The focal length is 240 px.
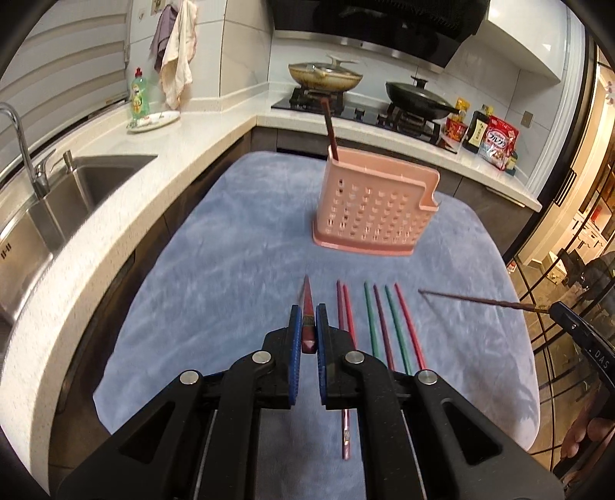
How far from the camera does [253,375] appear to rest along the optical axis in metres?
0.063

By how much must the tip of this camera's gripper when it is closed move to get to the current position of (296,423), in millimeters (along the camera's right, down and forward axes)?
(-12, 147, 69)

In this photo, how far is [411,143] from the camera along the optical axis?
0.710m

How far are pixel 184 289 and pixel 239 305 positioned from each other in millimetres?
81

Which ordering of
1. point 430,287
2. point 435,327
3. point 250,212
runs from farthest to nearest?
point 250,212 → point 430,287 → point 435,327

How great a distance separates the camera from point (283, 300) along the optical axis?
0.991ft

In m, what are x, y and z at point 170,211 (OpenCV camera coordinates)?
(-0.269, -0.074, 0.403)

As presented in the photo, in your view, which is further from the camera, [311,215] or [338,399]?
[311,215]

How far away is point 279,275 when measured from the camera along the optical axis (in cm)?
32.7

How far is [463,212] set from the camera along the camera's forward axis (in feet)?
1.837

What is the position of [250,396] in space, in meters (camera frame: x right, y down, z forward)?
(-0.016, 0.039, 0.053)

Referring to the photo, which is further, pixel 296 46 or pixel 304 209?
pixel 296 46

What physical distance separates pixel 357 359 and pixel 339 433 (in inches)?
8.08

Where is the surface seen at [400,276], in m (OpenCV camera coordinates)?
(0.150, 0.044, 0.362)

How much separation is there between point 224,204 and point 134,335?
0.932 feet

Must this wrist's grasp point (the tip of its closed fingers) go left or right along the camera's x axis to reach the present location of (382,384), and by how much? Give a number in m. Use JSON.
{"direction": "right", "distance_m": 0.022}

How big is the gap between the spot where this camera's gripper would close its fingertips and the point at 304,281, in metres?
0.198

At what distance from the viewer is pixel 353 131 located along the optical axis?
0.699m

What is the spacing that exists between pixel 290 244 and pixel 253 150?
58.6 centimetres

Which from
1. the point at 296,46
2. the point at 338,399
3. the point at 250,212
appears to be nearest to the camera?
the point at 338,399

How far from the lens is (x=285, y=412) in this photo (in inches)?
8.11

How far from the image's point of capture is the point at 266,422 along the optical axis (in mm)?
196

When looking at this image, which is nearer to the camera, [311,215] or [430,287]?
[430,287]

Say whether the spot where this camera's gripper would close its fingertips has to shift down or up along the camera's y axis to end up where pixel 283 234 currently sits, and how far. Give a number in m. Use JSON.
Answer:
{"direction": "up", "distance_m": 0.059}

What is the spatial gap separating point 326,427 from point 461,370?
20.8cm

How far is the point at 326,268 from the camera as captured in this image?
0.351 metres

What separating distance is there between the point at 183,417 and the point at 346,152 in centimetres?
34.9
